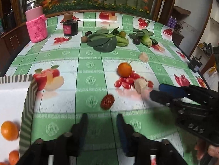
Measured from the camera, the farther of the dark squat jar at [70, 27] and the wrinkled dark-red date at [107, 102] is the dark squat jar.
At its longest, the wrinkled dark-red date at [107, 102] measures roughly 3 cm.
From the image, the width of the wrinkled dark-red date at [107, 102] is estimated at 2 cm.
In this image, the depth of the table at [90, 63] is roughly 23 cm.
